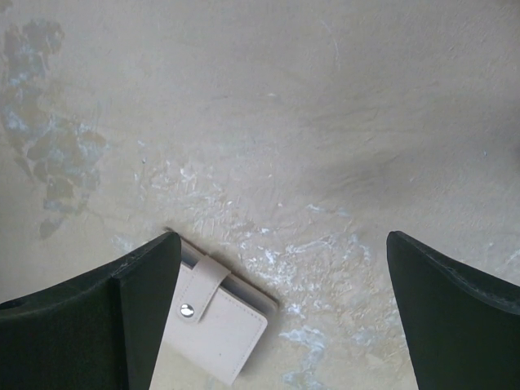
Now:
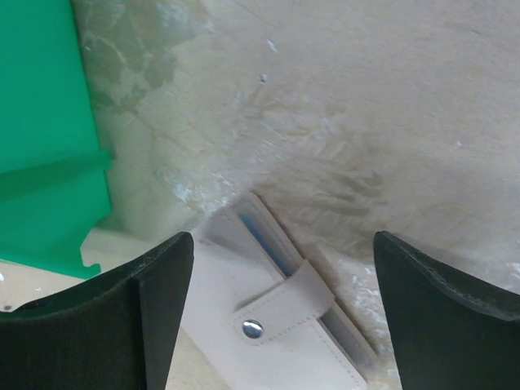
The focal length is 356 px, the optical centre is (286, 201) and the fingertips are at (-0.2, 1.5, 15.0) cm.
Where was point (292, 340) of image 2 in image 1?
[213, 308]
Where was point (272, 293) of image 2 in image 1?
[188, 281]
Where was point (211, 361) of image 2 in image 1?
[172, 347]
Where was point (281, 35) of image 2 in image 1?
[142, 135]
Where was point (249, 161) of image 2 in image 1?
[155, 210]
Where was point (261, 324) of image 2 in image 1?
[190, 304]
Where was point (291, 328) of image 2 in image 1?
[208, 300]
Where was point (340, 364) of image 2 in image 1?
[252, 316]
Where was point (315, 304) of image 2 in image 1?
[214, 278]
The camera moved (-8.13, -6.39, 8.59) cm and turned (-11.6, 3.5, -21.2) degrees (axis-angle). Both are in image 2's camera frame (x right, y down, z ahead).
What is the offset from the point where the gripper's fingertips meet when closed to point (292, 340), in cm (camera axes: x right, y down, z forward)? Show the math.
In image 1: (213, 308)
Lens distortion: small
Without the rotation = (213, 308) rotated by (11.6, -3.5, 21.2) degrees = (173, 199)
Parallax in y = 199 - 340 = -141 px
Pixels from centre = 199 - 201 = -2 px
Depth = (focal length * move down - pixels from centre * move ahead) / parallax = (356 * (-6.39) - (-2) * 8.59) / (-141) = (-2274.84 - (-17.18)) / (-141) = -2257.66 / (-141) = 16.0 cm
Right of the camera = (x - centre x) * depth / focal length = (292 - 286) * 16.0 / 356 = 0.3 cm
Down from the camera = (y - centre y) * depth / focal length = (340 - 201) * 16.0 / 356 = 6.2 cm
From the fingertips = (right, down, depth) - fingertips = (0.3, 6.2, 16.0) - (-0.2, 1.5, 15.0) = (0.5, 4.7, 1.0) cm
Is that point where the fingertips would close? no
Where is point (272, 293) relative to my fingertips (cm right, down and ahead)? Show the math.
In image 1: (188, 281)
Lens distortion: small
Without the rotation = (188, 281) rotated by (11.6, -3.5, 21.2) degrees = (157, 165)
Parallax in y = 165 - 293 = -128 px
Pixels from centre = 165 - 201 = -36 px
Depth = (focal length * move down - pixels from centre * move ahead) / parallax = (356 * (-6.39) - (-36) * 8.59) / (-128) = (-2274.84 - (-309.24)) / (-128) = -1965.6 / (-128) = 15.4 cm
Right of the camera = (x - centre x) * depth / focal length = (272 - 286) * 15.4 / 356 = -0.6 cm
Down from the camera = (y - centre y) * depth / focal length = (293 - 201) * 15.4 / 356 = 4.0 cm
From the fingertips = (right, down, depth) - fingertips = (-0.6, 4.0, 15.4) - (-0.2, 1.5, 15.0) = (-0.4, 2.5, 0.4) cm
Is that point where the fingertips would close? maybe
